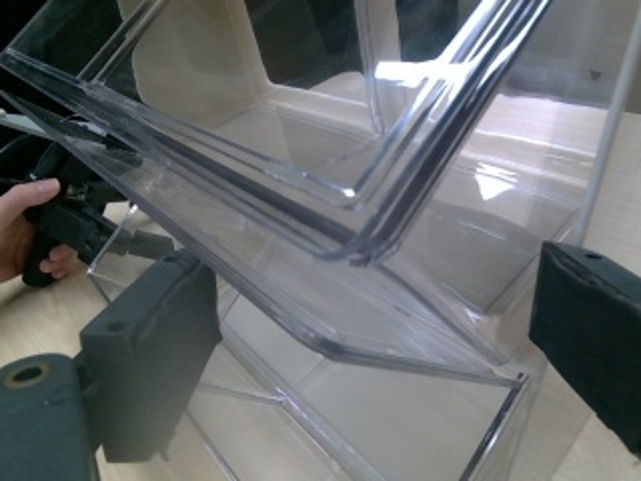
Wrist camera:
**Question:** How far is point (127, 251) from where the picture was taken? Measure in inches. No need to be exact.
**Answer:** 15 inches

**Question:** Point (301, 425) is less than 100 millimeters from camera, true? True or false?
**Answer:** false

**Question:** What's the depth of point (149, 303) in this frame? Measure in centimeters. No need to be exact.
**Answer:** 7 centimeters

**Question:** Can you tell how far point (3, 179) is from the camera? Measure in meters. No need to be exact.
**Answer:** 0.38 meters

